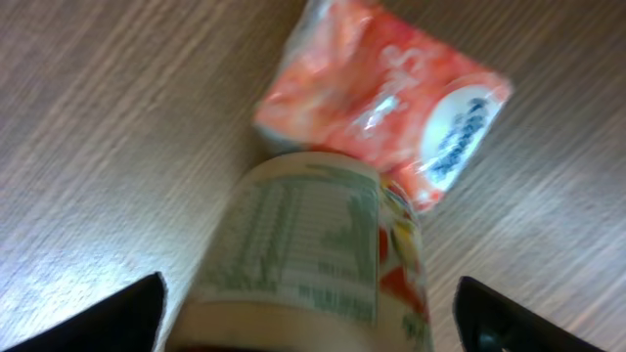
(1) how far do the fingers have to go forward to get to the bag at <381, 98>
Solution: 3.7 centimetres
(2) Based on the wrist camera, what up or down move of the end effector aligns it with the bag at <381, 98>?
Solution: Up by 5.0 centimetres
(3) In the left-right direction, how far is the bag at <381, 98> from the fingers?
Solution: Right by 2.4 centimetres
